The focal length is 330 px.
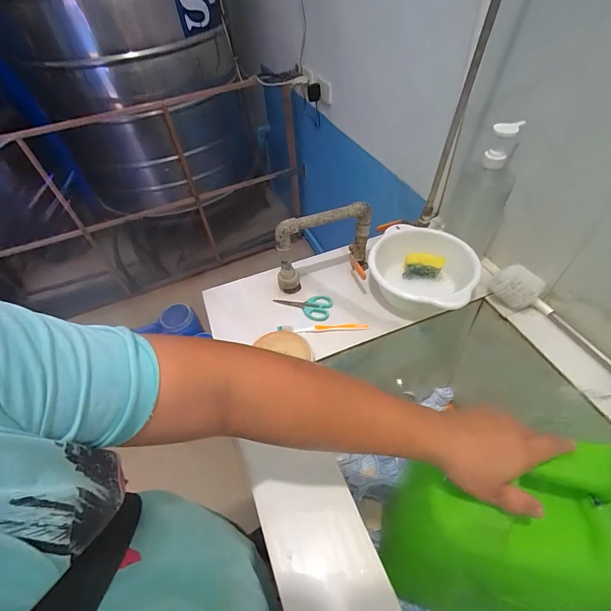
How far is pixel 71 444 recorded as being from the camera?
0.213 m

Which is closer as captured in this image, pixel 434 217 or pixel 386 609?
pixel 386 609

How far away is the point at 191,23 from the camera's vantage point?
134.8 centimetres

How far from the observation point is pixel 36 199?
1.504 metres

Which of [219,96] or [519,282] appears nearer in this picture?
[519,282]

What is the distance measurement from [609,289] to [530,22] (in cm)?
42.5

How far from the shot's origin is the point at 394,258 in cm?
70.0

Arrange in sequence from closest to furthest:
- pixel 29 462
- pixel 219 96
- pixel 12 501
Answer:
pixel 12 501 → pixel 29 462 → pixel 219 96

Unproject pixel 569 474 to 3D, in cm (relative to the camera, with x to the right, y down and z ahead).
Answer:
(28.7, 18.4, 35.7)

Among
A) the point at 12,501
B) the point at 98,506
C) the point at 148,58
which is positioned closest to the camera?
the point at 12,501

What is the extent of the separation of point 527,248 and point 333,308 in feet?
1.378

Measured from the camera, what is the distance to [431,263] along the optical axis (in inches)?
25.83

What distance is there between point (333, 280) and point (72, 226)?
4.860 feet

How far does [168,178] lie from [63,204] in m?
0.473

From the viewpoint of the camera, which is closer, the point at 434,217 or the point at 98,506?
the point at 98,506

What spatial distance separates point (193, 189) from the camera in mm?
1724

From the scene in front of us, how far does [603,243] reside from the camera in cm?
52.3

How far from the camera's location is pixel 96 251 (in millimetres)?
1638

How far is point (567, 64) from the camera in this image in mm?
508

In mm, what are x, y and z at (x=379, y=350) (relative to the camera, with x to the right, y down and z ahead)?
(154, 94, 691)

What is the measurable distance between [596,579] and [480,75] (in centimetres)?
74.2

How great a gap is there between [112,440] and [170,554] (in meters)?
0.130

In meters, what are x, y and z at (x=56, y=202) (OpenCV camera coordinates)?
(-1.145, -0.474, 1.513)
